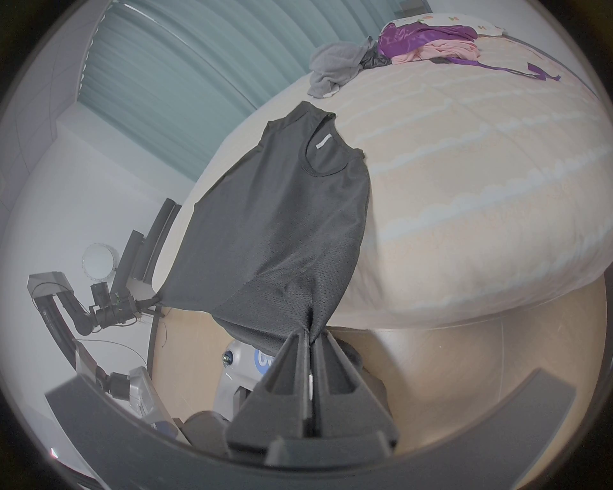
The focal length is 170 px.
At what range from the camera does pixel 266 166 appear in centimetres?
32.0

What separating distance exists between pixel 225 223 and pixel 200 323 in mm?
1170

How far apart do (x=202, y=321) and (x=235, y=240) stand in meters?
1.182

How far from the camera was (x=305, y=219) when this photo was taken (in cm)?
18.5

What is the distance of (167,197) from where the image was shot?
188.3cm

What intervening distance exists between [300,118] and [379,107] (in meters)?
0.203

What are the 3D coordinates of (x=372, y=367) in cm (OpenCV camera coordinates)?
(19.9, 36.4, 40.3)

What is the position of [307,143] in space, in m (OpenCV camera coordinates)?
(0.002, -0.172, 0.252)

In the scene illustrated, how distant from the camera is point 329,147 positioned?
21.3 centimetres

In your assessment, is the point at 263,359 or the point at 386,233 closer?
the point at 386,233

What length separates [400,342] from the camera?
39.5 cm

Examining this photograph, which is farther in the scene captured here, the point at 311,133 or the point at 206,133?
the point at 206,133

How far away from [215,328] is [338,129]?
1.200m

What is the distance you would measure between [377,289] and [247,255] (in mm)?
171

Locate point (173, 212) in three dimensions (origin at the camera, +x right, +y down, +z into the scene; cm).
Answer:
(-186.6, -45.5, 192.3)

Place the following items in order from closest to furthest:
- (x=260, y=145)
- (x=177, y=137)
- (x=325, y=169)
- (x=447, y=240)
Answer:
(x=447, y=240) → (x=325, y=169) → (x=260, y=145) → (x=177, y=137)

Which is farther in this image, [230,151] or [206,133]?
[206,133]

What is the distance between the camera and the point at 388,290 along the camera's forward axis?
0.403 feet

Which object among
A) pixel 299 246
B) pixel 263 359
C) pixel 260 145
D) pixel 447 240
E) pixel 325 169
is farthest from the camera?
pixel 260 145

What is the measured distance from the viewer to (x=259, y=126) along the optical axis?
0.607 meters

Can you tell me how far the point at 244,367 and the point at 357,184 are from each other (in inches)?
18.38

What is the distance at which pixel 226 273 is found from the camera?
240 mm

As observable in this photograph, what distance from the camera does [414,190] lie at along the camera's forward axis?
0.421 ft
